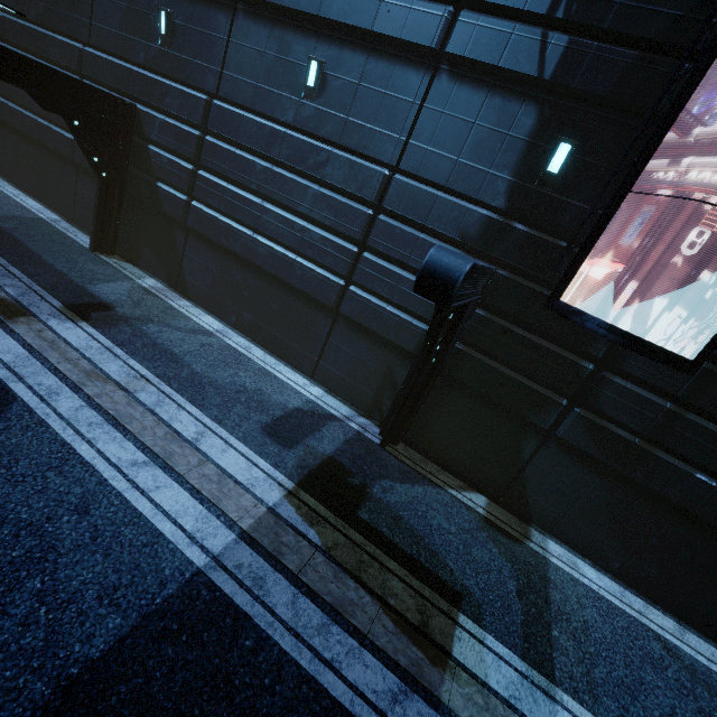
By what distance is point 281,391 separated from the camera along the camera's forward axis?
950cm

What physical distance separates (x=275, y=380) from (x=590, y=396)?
753 cm

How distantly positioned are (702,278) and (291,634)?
8939 millimetres

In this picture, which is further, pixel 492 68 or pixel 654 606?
pixel 654 606

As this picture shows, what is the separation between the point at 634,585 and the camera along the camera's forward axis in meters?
8.02

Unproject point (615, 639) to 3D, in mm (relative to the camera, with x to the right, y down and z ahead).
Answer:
(4757, 5192, 6633)

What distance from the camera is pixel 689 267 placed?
21.6ft

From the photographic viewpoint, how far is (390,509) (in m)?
7.27

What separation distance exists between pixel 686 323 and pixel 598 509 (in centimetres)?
432

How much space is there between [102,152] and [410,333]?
36.4 feet

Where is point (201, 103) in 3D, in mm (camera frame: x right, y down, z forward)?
(-4483, -7259, 10211)

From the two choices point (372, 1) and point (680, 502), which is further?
point (372, 1)

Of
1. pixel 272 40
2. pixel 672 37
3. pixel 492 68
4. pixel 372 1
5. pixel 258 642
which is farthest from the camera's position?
pixel 272 40

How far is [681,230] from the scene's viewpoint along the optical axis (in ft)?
21.5

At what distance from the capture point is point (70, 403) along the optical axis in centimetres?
641

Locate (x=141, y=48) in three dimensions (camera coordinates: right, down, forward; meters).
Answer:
(-6.66, -9.51, 11.01)

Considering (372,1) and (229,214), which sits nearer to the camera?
(372,1)

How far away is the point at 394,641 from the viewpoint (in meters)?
5.01

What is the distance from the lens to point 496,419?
861 centimetres

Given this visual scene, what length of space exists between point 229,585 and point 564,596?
21.1 feet

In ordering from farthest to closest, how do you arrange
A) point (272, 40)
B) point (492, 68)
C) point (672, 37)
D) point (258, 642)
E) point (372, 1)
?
1. point (272, 40)
2. point (372, 1)
3. point (492, 68)
4. point (672, 37)
5. point (258, 642)

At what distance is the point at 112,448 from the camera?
5949 millimetres

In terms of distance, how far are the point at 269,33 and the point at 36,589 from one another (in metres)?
12.1
